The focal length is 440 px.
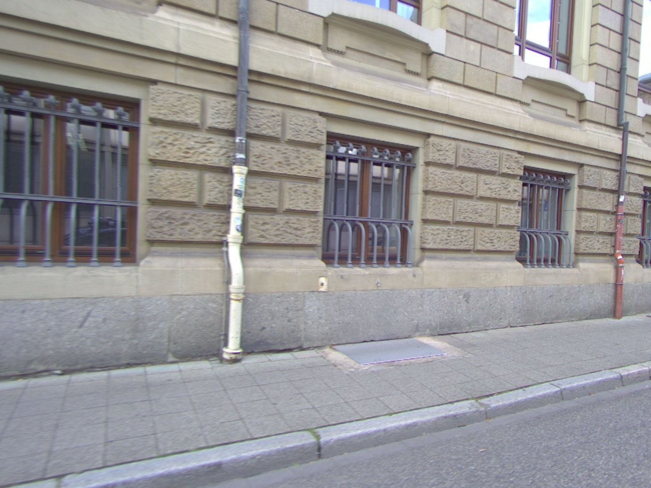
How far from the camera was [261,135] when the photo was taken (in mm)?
5013

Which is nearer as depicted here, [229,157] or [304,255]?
[229,157]

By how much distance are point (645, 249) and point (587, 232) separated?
3.11 meters

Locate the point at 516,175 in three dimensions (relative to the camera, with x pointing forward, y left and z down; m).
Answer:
(6.99, -3.16, -1.10)

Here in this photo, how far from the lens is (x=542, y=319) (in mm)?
6980

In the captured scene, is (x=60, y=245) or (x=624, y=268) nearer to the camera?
(x=60, y=245)

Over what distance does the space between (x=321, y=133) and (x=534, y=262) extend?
4.43 meters

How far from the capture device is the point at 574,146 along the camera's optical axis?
287 inches

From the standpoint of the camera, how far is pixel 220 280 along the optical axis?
4.77 metres

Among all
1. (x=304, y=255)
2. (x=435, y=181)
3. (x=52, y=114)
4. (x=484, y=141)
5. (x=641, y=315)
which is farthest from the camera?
(x=641, y=315)

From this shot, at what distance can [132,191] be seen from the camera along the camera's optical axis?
15.7 feet

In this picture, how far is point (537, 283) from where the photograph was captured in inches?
273

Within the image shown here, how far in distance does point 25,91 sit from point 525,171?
6863 millimetres

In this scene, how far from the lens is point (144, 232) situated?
4571 mm

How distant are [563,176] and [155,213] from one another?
672 centimetres

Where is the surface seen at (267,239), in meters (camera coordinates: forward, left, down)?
(5.11, 0.67, -0.04)

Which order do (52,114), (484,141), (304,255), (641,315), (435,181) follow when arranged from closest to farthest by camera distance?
(52,114)
(304,255)
(435,181)
(484,141)
(641,315)

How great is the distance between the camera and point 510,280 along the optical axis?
6675 millimetres

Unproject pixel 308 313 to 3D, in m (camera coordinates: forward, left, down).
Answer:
(5.27, 0.20, 0.80)

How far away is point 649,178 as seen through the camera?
28.3ft

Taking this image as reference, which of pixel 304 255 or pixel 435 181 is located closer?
pixel 304 255

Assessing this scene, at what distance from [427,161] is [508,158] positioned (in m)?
1.56

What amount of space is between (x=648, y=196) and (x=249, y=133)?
28.4ft
